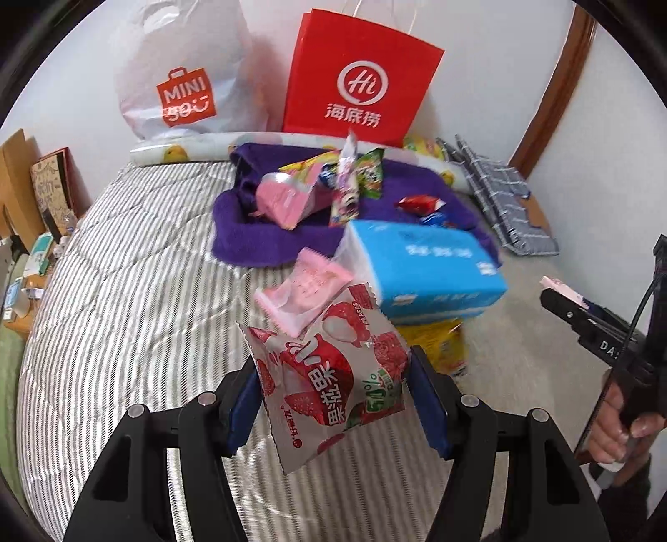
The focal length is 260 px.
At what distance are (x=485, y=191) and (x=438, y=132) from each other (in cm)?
22.6

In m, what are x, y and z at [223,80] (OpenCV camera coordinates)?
(-0.166, -0.290, 0.252)

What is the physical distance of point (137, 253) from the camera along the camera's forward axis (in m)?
0.202

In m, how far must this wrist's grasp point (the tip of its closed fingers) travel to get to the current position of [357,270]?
0.087

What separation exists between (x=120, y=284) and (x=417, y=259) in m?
0.271

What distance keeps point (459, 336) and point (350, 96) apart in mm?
400

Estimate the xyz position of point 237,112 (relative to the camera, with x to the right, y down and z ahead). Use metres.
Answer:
(-0.157, -0.264, 0.309)

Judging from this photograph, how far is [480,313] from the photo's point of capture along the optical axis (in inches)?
10.09

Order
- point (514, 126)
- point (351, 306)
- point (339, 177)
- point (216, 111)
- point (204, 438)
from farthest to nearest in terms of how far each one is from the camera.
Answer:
point (514, 126) → point (216, 111) → point (339, 177) → point (351, 306) → point (204, 438)

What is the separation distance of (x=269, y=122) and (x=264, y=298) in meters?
0.404

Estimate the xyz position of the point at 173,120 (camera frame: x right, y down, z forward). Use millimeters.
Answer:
(-256, -251, 273)

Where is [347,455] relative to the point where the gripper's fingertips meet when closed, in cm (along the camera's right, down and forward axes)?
(0.6, 8.2, 1.5)

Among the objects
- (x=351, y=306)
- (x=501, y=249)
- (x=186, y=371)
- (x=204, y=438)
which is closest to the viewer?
(x=204, y=438)

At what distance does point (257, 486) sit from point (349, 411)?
9.9 cm

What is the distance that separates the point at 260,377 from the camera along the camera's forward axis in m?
0.084

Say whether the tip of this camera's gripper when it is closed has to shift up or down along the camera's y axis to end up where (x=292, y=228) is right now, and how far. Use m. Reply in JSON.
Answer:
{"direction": "up", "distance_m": 0.080}

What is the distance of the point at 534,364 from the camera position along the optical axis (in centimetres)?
23.6

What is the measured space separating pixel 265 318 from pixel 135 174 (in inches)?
13.17

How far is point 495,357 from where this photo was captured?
0.230 metres

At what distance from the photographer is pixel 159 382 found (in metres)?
0.140

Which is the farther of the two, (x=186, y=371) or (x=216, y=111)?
(x=216, y=111)

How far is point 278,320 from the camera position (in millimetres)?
198

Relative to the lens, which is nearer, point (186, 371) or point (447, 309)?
point (186, 371)

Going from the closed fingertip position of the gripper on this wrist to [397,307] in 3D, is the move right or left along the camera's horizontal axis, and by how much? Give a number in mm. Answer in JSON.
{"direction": "right", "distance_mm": 43}

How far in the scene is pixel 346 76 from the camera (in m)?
0.315

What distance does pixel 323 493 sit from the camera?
125mm

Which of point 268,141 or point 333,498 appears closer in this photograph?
point 333,498
